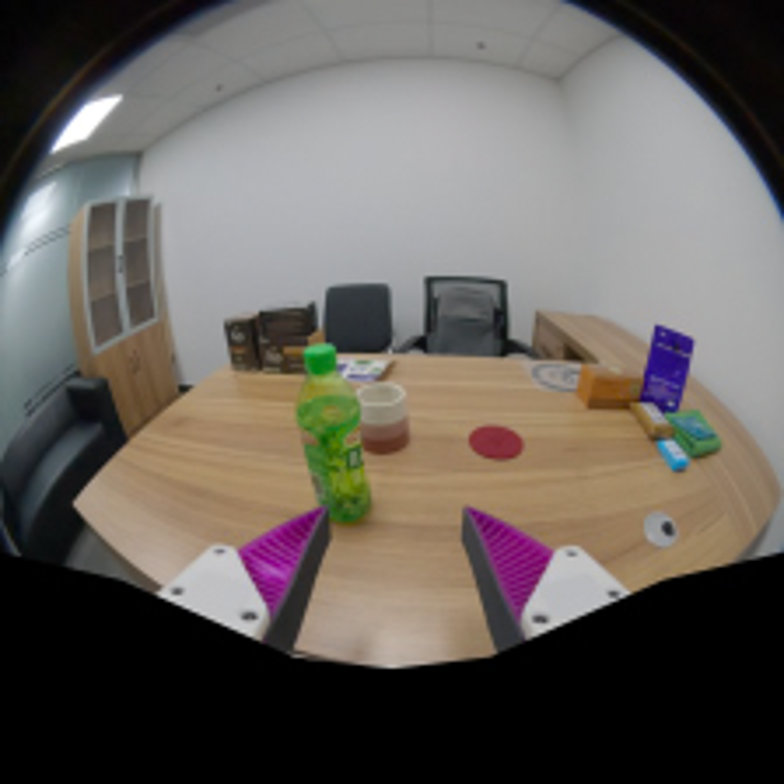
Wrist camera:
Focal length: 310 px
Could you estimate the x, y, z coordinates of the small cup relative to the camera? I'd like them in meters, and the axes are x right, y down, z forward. -0.010, 0.039, 0.422
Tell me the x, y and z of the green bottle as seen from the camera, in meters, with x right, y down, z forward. -0.060, 0.016, 0.272
